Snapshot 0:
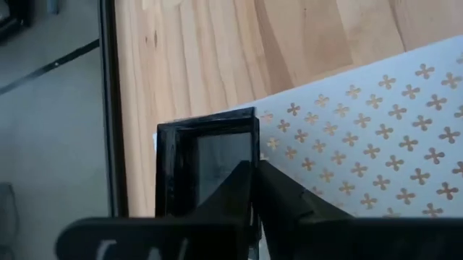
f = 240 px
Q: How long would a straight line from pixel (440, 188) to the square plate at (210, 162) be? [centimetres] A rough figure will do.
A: About 11 cm.
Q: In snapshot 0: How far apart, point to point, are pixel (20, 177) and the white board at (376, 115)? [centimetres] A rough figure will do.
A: About 266 cm.
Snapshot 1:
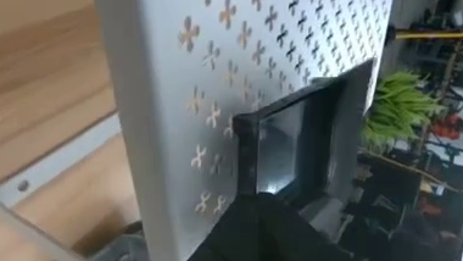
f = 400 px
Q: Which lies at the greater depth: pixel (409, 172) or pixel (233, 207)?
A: Pixel (409, 172).
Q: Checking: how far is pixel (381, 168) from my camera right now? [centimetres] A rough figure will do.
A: About 486 cm.
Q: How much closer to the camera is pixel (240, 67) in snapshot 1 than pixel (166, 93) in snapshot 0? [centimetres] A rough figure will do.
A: 24 cm.
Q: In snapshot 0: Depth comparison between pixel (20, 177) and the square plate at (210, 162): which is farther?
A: Pixel (20, 177).
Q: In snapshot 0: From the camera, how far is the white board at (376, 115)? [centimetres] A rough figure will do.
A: About 12 cm.
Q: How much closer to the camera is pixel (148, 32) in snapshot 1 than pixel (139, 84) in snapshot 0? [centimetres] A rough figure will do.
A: 30 cm.
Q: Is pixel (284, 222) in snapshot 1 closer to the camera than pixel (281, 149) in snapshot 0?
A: Yes.
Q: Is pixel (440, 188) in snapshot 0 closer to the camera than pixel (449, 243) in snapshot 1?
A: Yes.
